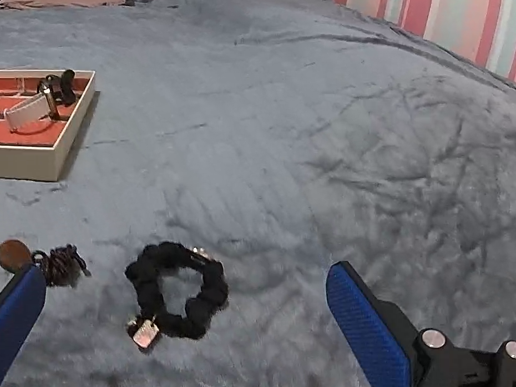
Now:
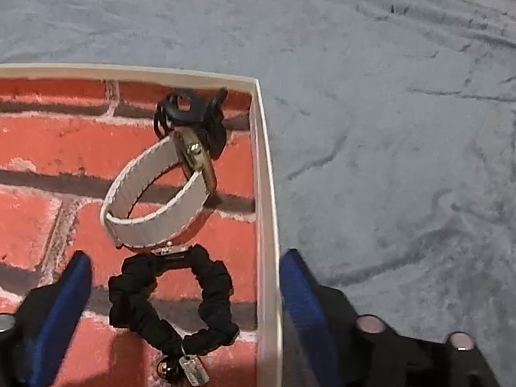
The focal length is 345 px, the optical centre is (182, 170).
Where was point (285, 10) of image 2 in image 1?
[147, 52]
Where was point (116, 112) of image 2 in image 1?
[22, 94]
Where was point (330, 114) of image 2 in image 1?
[145, 91]
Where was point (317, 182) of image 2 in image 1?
[121, 113]
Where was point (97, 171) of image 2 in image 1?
[6, 112]
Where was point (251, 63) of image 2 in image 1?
[106, 75]
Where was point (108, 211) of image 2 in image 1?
[7, 111]
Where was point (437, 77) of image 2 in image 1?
[241, 70]
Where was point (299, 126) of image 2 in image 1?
[122, 96]
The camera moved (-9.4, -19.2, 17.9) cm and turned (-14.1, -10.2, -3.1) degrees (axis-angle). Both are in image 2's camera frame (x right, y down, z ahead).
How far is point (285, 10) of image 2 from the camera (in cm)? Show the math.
In image 1: (147, 52)
Lens distortion: too large to triangulate
Depth by eye ≈ 47.1 cm
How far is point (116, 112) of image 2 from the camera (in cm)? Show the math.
In image 1: (22, 94)
Lens distortion: too large to triangulate
Depth by eye ≈ 28.2 cm
